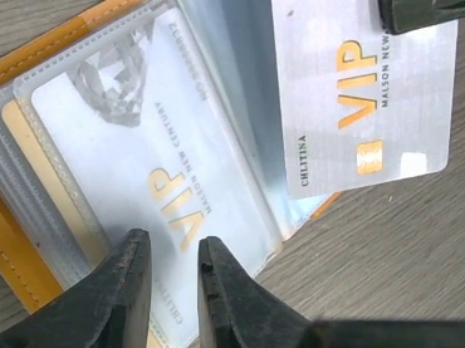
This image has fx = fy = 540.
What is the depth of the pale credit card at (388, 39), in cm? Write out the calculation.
Actual size ≈ 5.4 cm
Edge pixels: (275, 49), (457, 34)
Apparent size = sqrt((457 - 275)^2 + (49 - 34)^2) = 183 px
Depth = focal length * actual size / apparent size = 540 * 5.4 / 183 = 15.9 cm
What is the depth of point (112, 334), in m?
0.081
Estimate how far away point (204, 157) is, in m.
0.161
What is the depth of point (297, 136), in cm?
16.5
